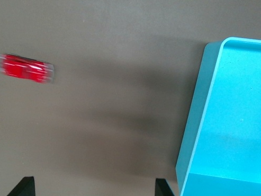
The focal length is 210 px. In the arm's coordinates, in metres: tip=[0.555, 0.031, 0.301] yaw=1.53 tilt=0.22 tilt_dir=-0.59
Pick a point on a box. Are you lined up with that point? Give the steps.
Box: pixel (236, 134)
Spot straight below the gripper: (120, 94)
Offset right in the image ≈ 0.261 m
Offset up in the image ≈ -0.087 m
Image right, in the arm's axes = (cos(yaw), sin(yaw)) = (cos(1.53), sin(1.53)) = (0.041, 0.999)
Image up, in the arm's axes = (-sin(yaw), cos(yaw)) = (-0.999, 0.041)
Move = offset right × image right + offset up × image up = 0.261 × (0.041, 0.999) + (-0.087) × (-0.999, 0.041) = (0.098, 0.257) m
Target = tip + move = (0.555, 0.031) + (0.098, 0.257) = (0.653, 0.288) m
Length of the move = √(0.098² + 0.257²) = 0.275 m
Lined up (within 0.02 m)? 0.275 ≥ 0.02, so no
